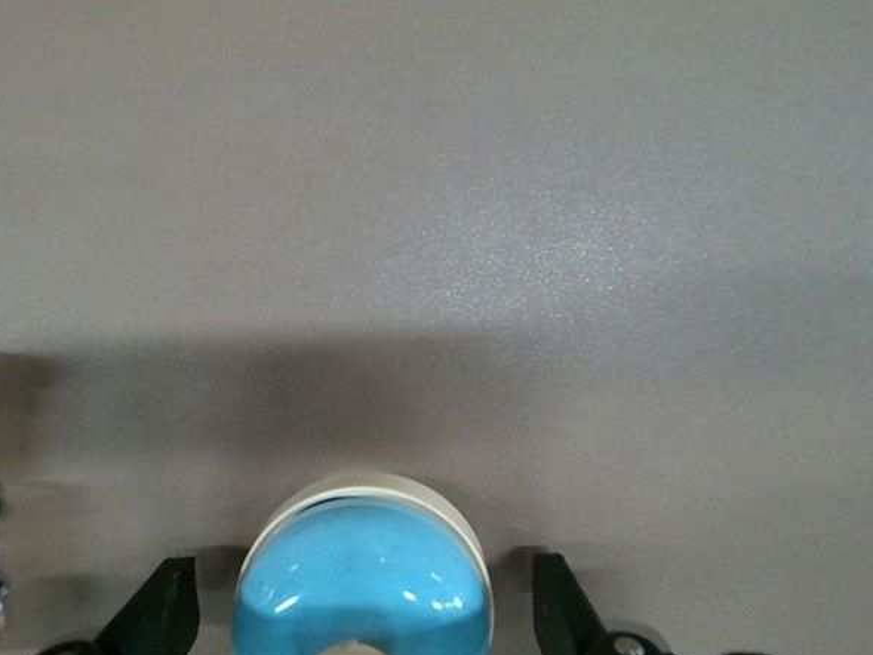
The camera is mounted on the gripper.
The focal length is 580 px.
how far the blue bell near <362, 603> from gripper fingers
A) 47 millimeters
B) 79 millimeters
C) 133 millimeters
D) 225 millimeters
A
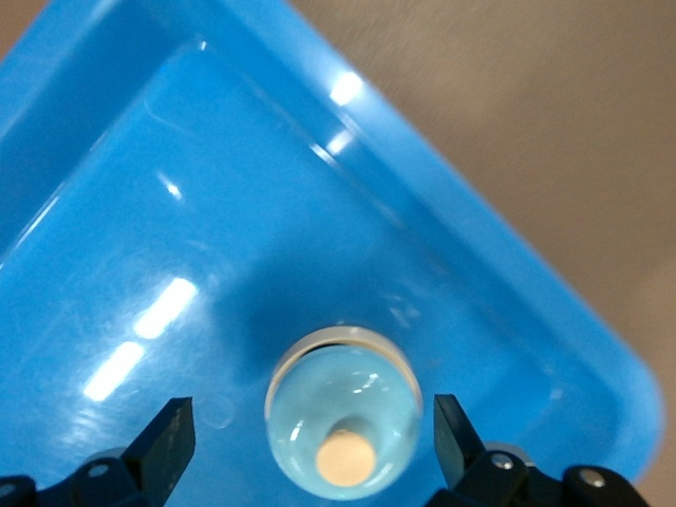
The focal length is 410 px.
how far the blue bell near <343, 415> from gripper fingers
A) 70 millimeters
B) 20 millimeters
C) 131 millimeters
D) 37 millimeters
B
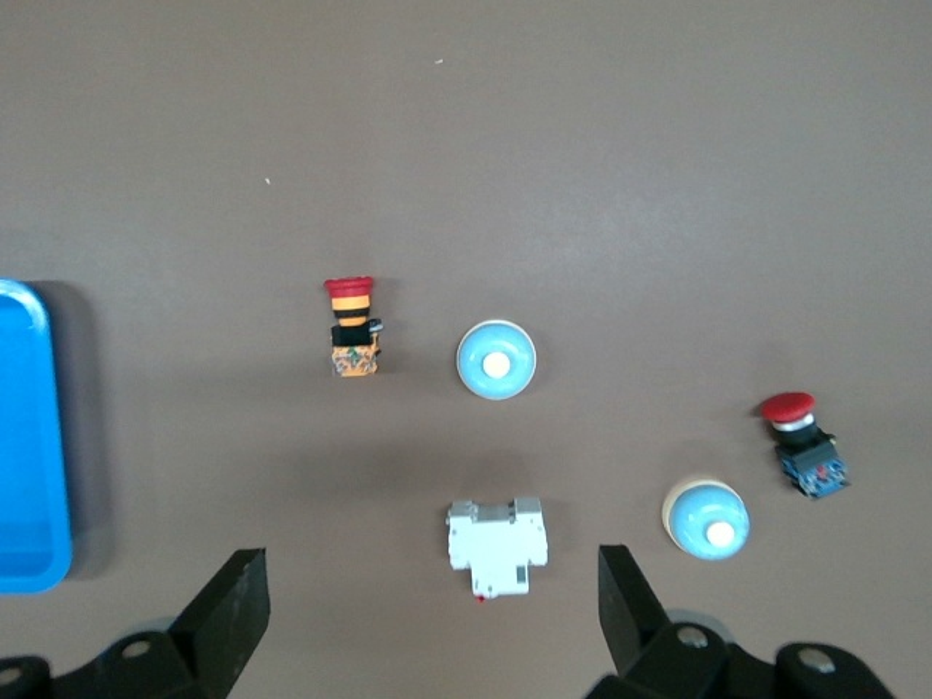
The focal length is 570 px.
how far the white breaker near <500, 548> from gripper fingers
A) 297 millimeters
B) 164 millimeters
A
